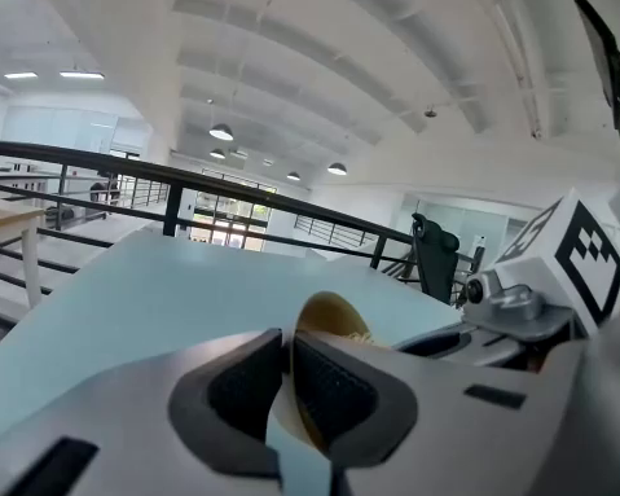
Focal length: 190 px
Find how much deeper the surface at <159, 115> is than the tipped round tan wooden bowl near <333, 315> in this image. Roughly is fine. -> 10 feet
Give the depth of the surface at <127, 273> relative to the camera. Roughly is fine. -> 1 foot
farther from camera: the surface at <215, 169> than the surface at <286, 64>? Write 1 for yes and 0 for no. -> 1
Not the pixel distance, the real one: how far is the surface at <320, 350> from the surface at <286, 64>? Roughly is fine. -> 15 feet
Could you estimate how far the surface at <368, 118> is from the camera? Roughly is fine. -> 14 feet
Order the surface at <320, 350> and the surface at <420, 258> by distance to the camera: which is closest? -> The surface at <320, 350>
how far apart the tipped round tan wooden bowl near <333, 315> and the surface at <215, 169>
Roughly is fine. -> 24 feet
